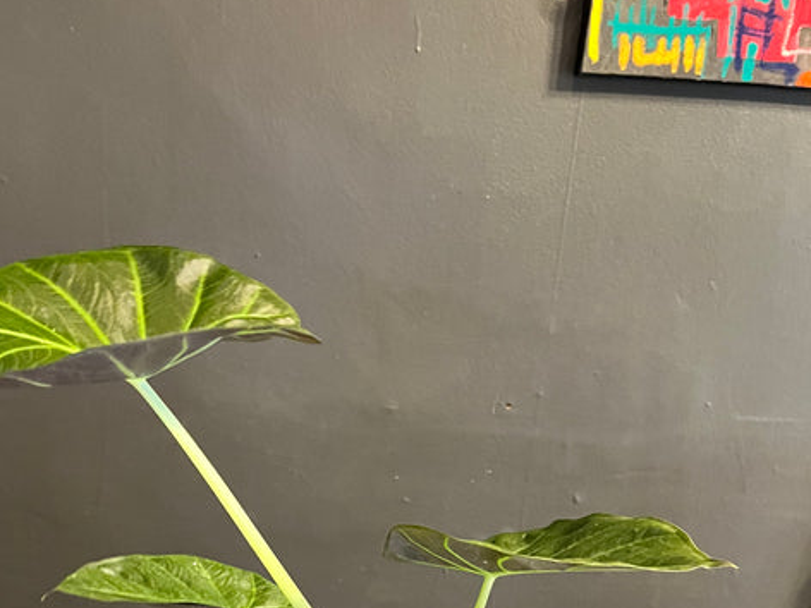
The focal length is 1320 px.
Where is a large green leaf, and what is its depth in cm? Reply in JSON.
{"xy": [557, 548], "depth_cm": 82.0}
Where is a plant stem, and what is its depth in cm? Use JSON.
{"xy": [282, 581], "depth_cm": 82.5}
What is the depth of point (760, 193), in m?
1.103
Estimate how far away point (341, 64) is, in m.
1.076
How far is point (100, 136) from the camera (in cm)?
108.5
